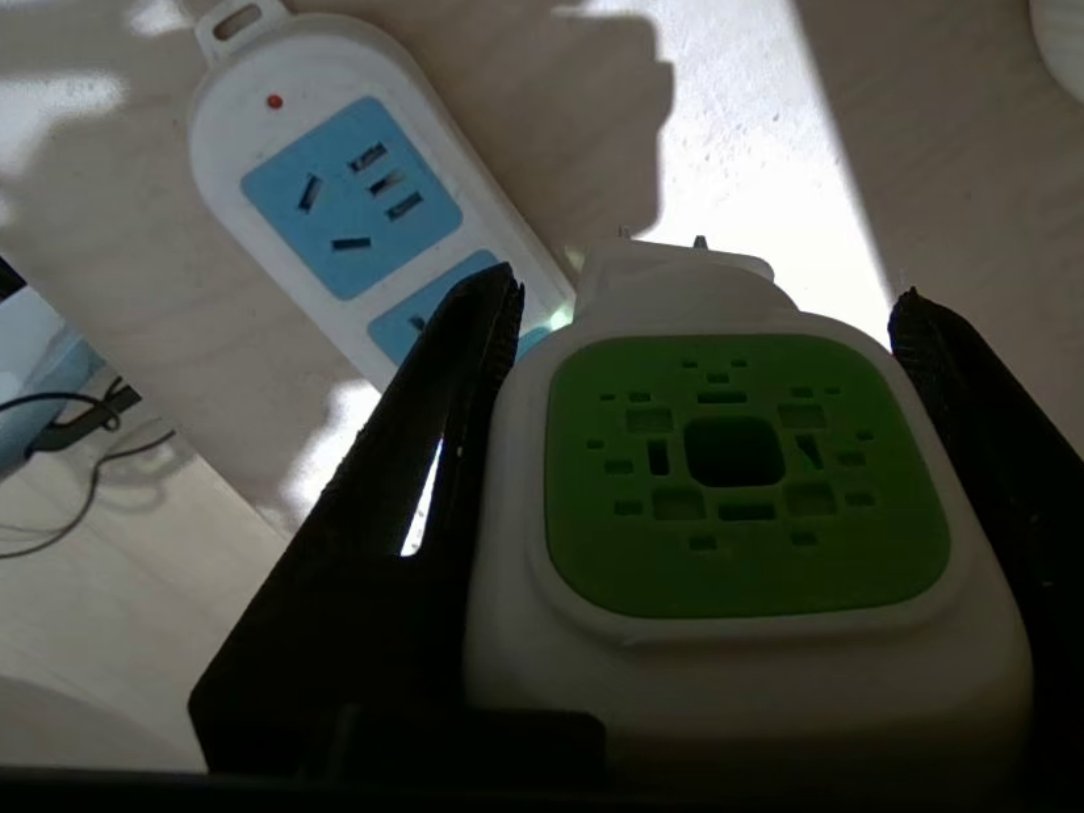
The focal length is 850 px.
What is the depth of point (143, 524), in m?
1.169
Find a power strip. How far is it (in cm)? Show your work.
Position in the image: (346, 184)
Edge pixels: (257, 258), (451, 122)
Span in the image = √((451 − 257)² + (258 − 122)²) = 237 px
Real span ≈ 5.3 cm
Depth = focal length × real span / span in the image = 850 × 5.3 / 237 = 19.0 cm
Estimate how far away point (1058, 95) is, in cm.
26.4
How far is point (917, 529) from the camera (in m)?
0.082
